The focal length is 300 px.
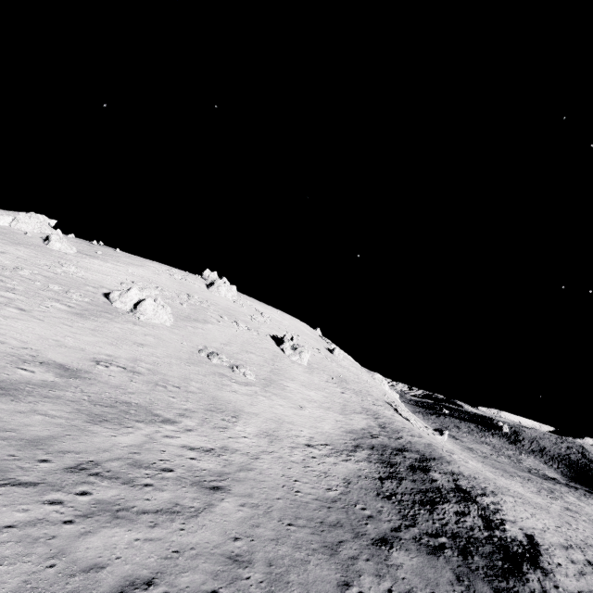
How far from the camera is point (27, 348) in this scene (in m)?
18.3

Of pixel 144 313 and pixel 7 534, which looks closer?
pixel 7 534

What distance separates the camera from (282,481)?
53.6ft

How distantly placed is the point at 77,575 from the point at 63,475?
4.38 m

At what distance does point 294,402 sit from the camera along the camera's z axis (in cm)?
3175

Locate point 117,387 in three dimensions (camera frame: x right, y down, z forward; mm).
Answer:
(-11310, 5757, 18703)

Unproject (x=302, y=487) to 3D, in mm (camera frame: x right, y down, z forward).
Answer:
(335, 10627, 16469)

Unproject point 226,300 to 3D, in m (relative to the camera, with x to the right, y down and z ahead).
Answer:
(-14.17, 0.84, 60.06)

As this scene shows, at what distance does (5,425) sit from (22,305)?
631 inches

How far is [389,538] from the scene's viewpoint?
14.1 m

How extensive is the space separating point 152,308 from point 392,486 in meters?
29.0

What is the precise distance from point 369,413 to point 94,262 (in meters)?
45.3

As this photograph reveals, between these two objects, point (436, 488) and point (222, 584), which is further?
point (436, 488)

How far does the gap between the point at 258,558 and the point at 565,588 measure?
14792mm

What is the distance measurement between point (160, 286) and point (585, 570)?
50.7 meters

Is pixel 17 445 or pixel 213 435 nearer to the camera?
pixel 17 445

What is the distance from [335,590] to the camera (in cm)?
988

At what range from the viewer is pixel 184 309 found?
43.8 metres

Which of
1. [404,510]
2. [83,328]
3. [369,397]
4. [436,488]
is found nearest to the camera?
[404,510]

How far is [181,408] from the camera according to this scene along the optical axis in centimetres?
1998

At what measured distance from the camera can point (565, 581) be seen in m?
14.2

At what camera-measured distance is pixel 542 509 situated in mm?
25047

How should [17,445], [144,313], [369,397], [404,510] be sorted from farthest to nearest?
1. [369,397]
2. [144,313]
3. [404,510]
4. [17,445]
